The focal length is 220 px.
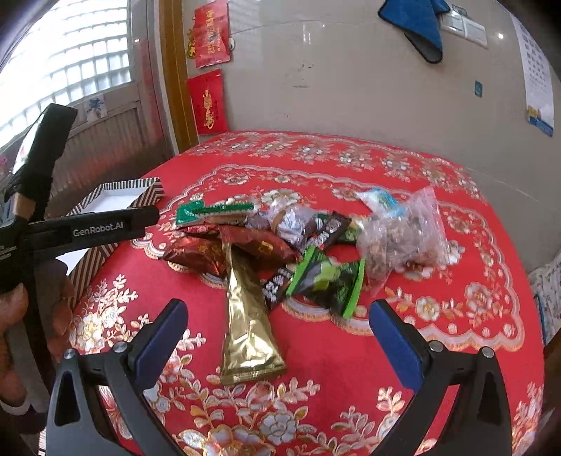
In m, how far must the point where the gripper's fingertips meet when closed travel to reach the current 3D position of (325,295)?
0.064

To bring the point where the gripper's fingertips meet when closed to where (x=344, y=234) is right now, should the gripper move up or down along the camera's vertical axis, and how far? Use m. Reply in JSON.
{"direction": "up", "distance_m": 0.040}

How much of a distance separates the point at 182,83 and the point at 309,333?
36.13 inches

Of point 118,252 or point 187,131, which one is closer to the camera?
point 118,252

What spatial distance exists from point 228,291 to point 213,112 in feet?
2.497

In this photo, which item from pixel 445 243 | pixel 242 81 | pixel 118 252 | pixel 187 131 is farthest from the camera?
pixel 187 131

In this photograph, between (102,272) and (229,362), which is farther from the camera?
(102,272)

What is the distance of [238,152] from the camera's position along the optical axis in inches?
20.47

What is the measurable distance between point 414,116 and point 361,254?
0.551 metres

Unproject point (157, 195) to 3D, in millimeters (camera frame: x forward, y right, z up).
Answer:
(347, -222, 77)

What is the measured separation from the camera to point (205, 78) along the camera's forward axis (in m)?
0.614

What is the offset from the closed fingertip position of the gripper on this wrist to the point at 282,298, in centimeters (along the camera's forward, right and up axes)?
(6.5, 0.3, -2.0)

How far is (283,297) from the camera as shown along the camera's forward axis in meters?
0.194

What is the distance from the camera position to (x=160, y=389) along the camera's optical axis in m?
0.126

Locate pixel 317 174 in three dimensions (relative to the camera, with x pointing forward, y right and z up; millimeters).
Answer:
(390, 73, 118)

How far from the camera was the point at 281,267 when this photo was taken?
0.695 feet

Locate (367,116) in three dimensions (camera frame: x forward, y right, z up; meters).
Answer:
(0.529, 0.265, 0.358)

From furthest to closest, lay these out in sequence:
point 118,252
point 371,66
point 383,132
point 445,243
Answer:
point 383,132 > point 371,66 > point 118,252 > point 445,243

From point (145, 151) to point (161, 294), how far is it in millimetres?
689

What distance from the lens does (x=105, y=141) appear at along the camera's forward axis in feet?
1.573

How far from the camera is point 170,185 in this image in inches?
15.89

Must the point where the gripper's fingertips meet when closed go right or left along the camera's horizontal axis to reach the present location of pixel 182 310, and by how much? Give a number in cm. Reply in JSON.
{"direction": "left", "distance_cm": 5.0}

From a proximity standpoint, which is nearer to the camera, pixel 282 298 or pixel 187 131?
pixel 282 298

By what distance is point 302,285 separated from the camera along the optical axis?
18.3 cm

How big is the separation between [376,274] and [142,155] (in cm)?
81.8

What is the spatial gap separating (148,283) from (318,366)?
7.91 inches

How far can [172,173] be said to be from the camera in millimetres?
458
